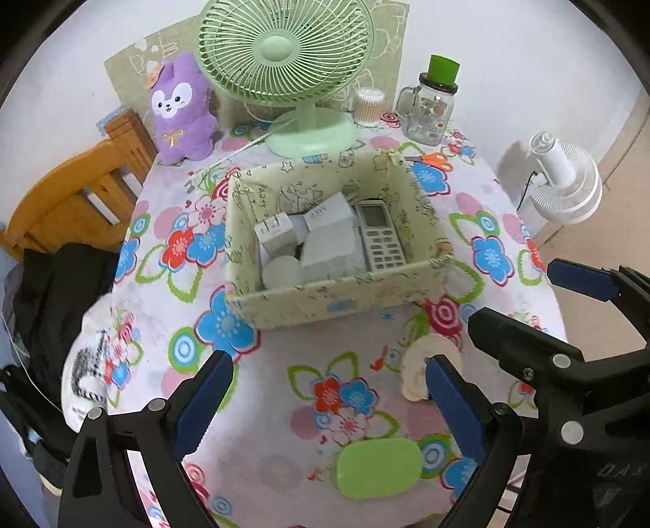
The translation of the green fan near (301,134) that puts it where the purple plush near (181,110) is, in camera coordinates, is 20.8 cm left, 3.9 cm up and 8.2 cm back.
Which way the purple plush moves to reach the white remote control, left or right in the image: right.
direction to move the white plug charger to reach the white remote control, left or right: right
